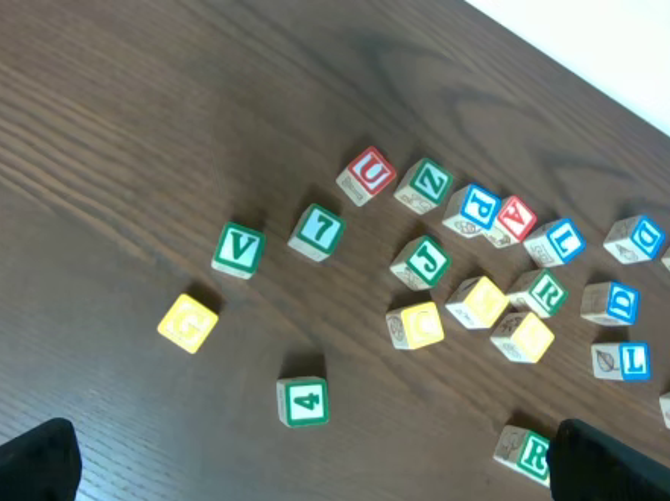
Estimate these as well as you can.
<question>would 500mm of forward travel leave the gripper short of the yellow cube at (189, 322)
Return JSON.</question>
<answer>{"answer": false}</answer>
<question>Tell me if the yellow cube at (189, 322) is further right than the fingers. Return JSON.</question>
<answer>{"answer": false}</answer>
